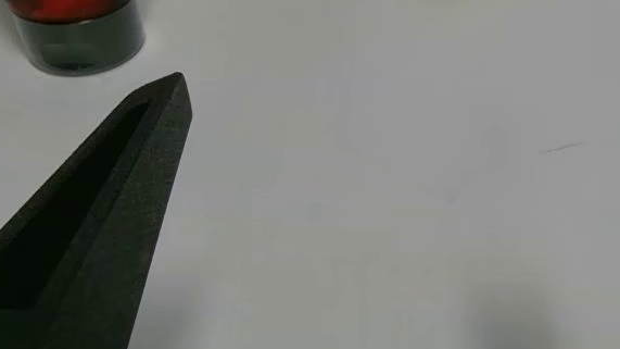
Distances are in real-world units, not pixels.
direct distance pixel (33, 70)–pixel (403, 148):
17.3 centimeters
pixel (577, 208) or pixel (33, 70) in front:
Pixel (577, 208)
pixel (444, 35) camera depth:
35.1 centimeters
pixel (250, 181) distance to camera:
28.2 centimeters
